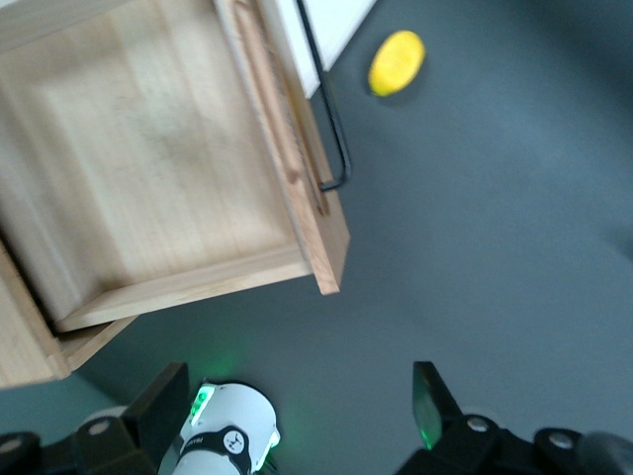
(1) If two balls were rolled at equal speed straight from the camera, one to the yellow lemon and one to the handle, which object would be hit later, the yellow lemon or the handle?
Solution: the yellow lemon
(2) Under the convention that brightness falls off with distance from the lens in a depth image, which object shows up more brightly, the yellow lemon or the handle?
Solution: the handle
